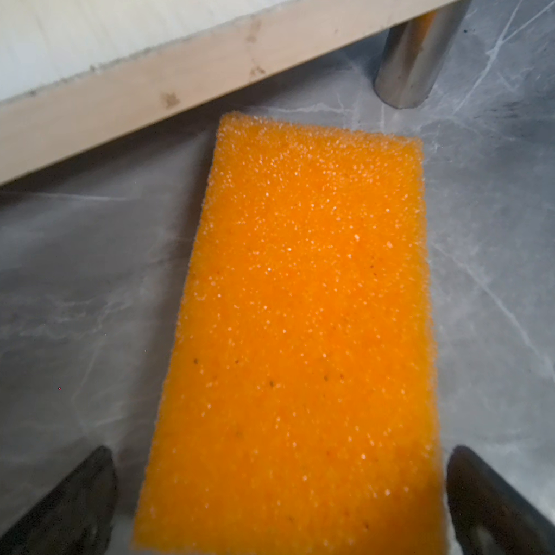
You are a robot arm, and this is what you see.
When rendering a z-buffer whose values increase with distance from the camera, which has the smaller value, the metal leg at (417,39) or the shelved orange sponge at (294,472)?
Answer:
the shelved orange sponge
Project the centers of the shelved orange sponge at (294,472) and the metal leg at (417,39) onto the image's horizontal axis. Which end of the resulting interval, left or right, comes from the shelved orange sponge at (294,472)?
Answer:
left
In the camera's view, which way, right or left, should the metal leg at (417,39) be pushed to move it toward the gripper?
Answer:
left
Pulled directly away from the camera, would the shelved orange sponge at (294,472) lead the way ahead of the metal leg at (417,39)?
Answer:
no
